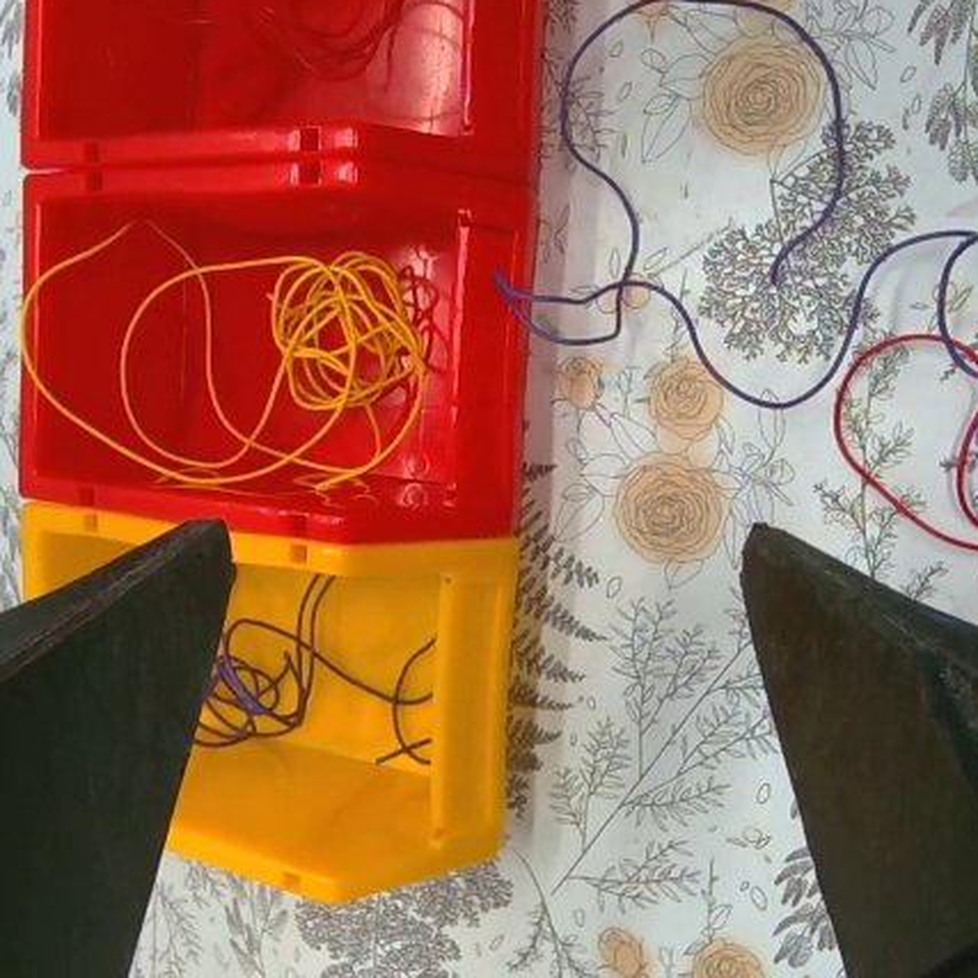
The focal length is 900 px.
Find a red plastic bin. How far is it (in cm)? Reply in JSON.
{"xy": [221, 17], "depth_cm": 37.9}
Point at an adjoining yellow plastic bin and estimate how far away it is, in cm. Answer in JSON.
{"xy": [296, 811], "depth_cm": 33.2}
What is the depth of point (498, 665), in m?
0.320
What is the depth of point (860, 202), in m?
0.296
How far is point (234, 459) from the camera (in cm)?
36.0
